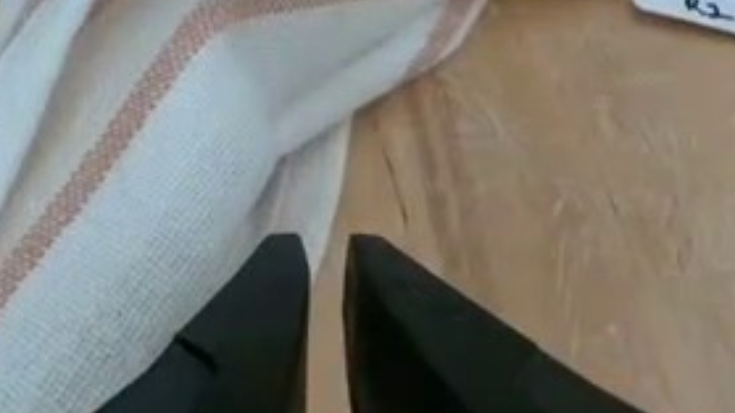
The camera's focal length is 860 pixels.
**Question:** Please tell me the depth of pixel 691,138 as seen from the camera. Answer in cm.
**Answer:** Pixel 691,138 sits about 23.0 cm away.

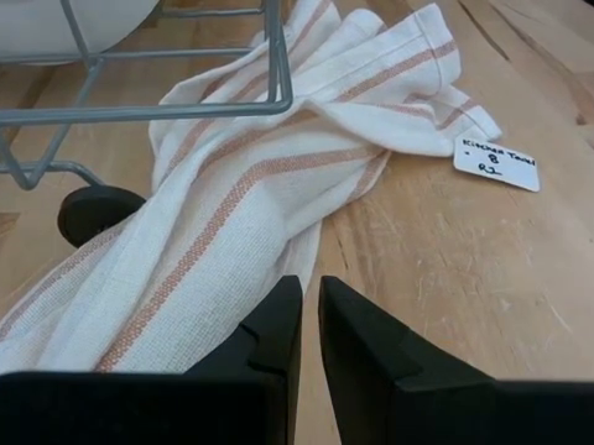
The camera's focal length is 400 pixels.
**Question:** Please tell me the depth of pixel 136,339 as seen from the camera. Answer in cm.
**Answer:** Pixel 136,339 sits about 13.2 cm away.

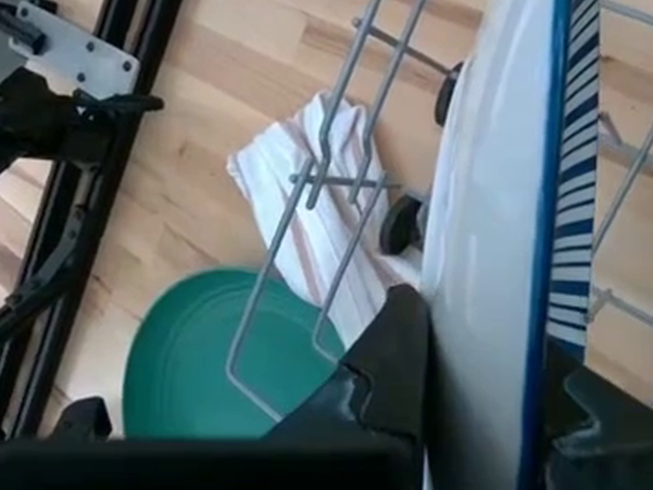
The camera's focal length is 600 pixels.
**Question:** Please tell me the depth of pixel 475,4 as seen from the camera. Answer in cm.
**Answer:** Pixel 475,4 sits about 39.3 cm away.

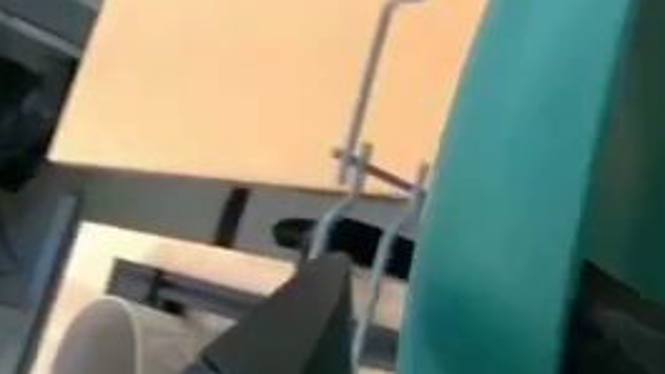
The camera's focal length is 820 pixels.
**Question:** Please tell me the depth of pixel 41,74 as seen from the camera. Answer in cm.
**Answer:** Pixel 41,74 sits about 263.2 cm away.

